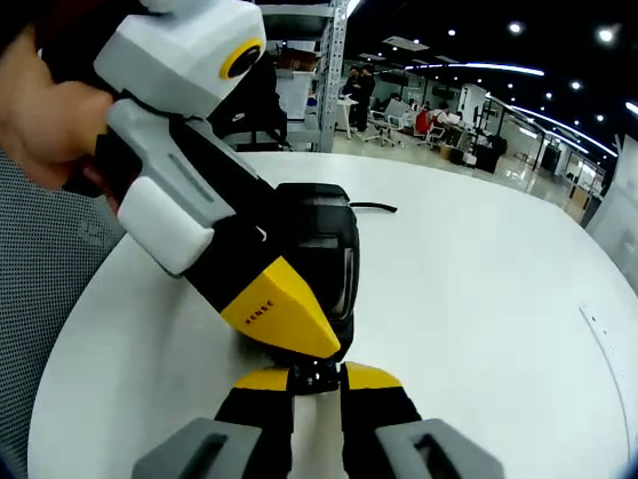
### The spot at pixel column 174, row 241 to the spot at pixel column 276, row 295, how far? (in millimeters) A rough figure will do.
approximately 38 millimetres

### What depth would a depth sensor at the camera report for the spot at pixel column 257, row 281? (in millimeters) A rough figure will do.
approximately 77 millimetres

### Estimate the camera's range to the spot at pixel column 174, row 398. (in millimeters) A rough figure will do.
approximately 97 millimetres

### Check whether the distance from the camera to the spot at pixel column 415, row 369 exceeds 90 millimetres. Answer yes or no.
yes

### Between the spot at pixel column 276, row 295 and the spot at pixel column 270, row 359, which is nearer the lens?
the spot at pixel column 276, row 295

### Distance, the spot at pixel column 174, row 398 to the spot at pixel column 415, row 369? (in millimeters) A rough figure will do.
approximately 147 millimetres

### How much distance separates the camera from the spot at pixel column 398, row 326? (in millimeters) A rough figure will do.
approximately 157 millimetres

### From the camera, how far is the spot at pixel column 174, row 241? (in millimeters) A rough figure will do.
approximately 65 millimetres

